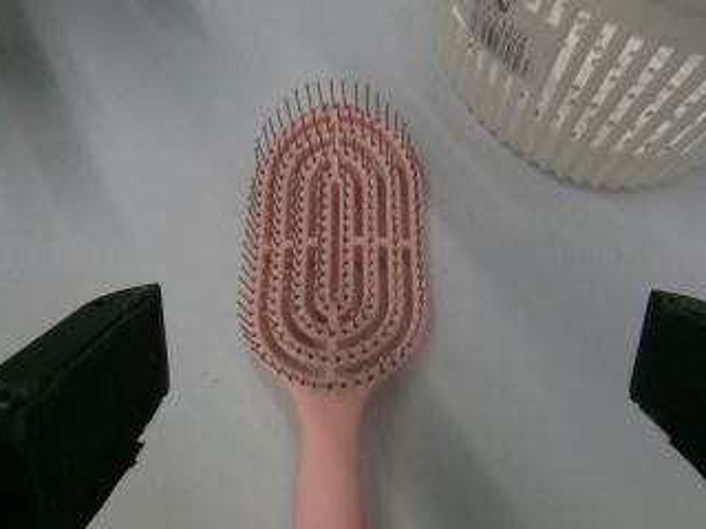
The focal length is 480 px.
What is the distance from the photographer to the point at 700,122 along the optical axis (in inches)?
6.15

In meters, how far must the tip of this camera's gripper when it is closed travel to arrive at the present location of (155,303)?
0.051

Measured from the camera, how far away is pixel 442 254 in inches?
7.93

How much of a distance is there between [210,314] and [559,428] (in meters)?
0.142

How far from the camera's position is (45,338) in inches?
2.67

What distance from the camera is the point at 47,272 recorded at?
20.8 cm

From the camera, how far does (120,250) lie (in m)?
0.210

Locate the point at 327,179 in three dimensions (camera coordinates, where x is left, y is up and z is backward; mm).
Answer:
(11, 36, -201)

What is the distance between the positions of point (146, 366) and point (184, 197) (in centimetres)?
15.0

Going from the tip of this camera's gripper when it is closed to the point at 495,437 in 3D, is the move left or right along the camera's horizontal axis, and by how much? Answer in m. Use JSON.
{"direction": "right", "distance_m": 0.044}

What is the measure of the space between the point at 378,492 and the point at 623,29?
164 mm

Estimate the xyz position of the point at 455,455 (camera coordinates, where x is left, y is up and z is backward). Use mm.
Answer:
(-37, -70, -175)

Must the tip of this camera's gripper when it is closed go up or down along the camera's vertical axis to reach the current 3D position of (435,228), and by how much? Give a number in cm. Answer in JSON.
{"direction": "up", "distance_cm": 2.2}

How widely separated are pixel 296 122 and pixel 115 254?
9.8 centimetres

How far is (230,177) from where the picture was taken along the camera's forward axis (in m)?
0.219

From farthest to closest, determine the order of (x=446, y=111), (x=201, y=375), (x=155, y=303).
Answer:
(x=446, y=111) → (x=201, y=375) → (x=155, y=303)

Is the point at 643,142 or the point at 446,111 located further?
the point at 446,111

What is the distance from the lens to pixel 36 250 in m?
0.212

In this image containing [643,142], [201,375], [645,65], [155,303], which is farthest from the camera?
[201,375]

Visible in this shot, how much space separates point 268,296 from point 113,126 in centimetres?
12.4

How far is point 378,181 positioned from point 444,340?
71 millimetres

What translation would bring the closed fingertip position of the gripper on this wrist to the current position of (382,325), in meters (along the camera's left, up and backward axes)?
(-0.003, -0.016, -0.065)

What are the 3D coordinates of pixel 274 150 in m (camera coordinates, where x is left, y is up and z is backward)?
(0.034, 0.049, -0.206)

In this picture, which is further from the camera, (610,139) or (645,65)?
(610,139)

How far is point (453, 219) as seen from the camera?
8.13 inches

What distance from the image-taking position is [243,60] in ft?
0.796

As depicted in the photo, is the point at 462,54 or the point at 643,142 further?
the point at 462,54
